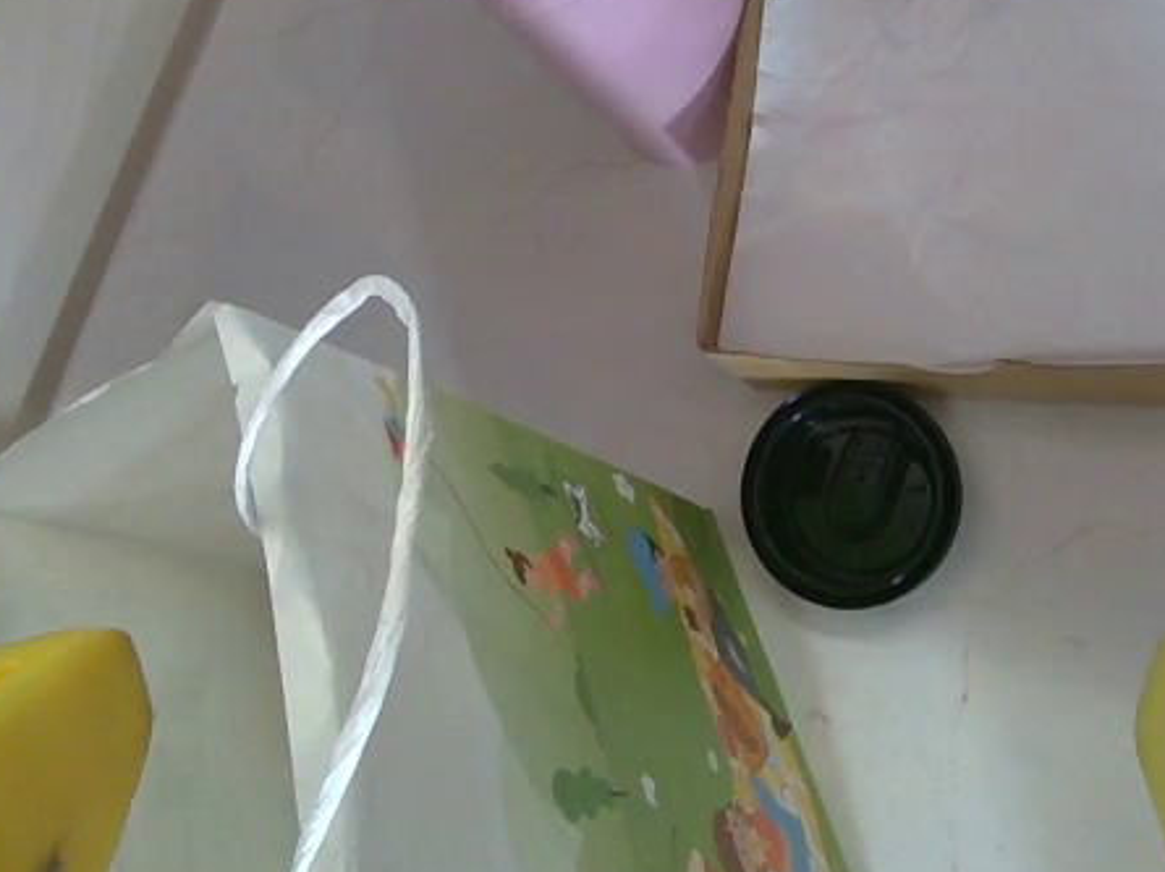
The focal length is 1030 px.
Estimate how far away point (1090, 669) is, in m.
0.363
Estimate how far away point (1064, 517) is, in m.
0.384
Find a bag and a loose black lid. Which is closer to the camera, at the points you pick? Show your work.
Bag: pixel (582, 737), depth: about 26.9 cm
Loose black lid: pixel (852, 493), depth: about 42.0 cm
Comparison: 26.9 < 42.0
Answer: bag
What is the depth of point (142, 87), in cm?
86.9
